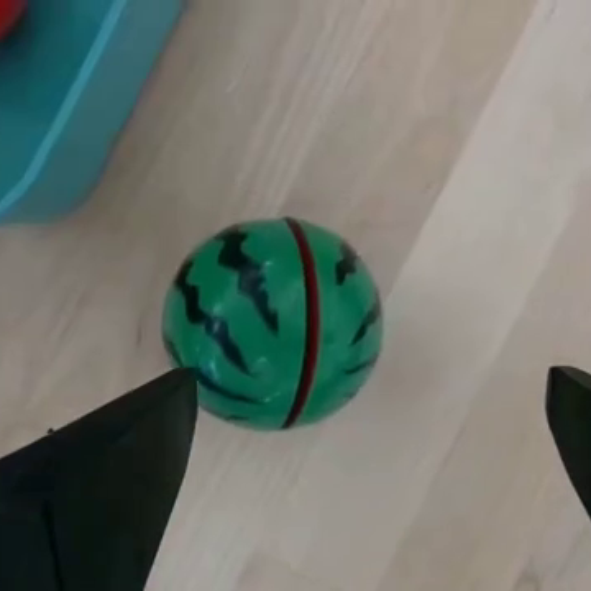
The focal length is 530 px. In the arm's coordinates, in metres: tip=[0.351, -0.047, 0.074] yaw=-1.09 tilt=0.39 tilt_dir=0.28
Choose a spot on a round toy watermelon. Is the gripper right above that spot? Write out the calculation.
Round toy watermelon: pixel (273, 322)
Spot straight below the gripper: (352, 372)
Error right in the picture ~ -0.019 m
Error up in the picture ~ 0.012 m
Picture right, in the arm's axes = (cos(yaw), sin(yaw)) = (cos(-1.09), sin(-1.09)) = (0.462, -0.887)
Picture up, in the arm's axes = (-sin(yaw), cos(yaw)) = (0.887, 0.462)
Move = error right * picture right + error up * picture up = -0.019 * (0.462, -0.887) + 0.012 * (0.887, 0.462) = (0.002, 0.022) m
Target = tip + move = (0.351, -0.047) + (0.002, 0.022) = (0.353, -0.025) m
Length of the move = sqrt(0.002**2 + 0.022**2) = 0.022 m
Lined up (within 0.02 m)? 0.022 >= 0.02, so no
